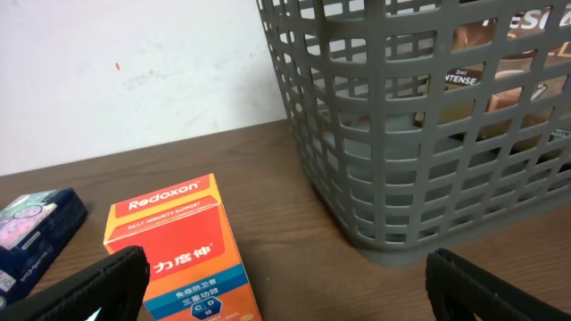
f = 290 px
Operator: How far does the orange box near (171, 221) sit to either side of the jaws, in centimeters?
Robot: 6.7 cm left.
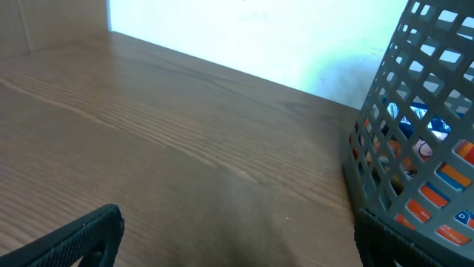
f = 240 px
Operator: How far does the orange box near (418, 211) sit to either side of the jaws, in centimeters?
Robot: 16.2 cm right.
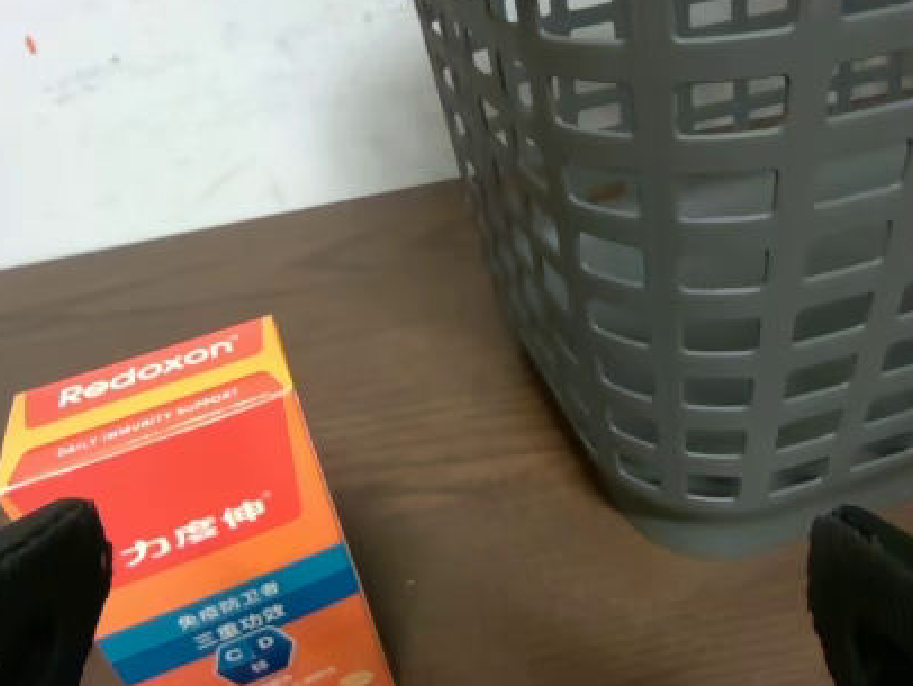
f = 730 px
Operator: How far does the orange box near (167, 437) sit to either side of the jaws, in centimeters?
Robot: 6.6 cm left.
